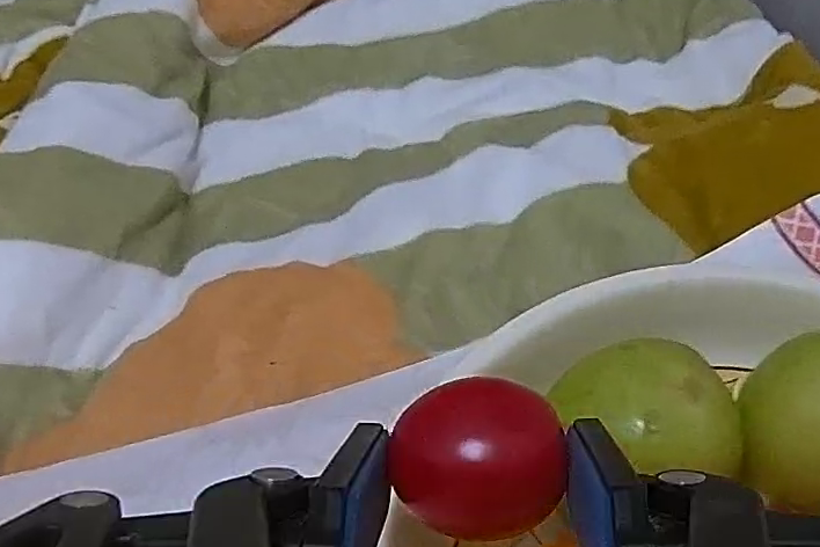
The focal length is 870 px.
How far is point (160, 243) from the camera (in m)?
0.519
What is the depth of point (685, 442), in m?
0.199
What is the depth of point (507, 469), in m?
0.144
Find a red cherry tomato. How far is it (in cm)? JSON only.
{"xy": [477, 458], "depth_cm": 14.4}
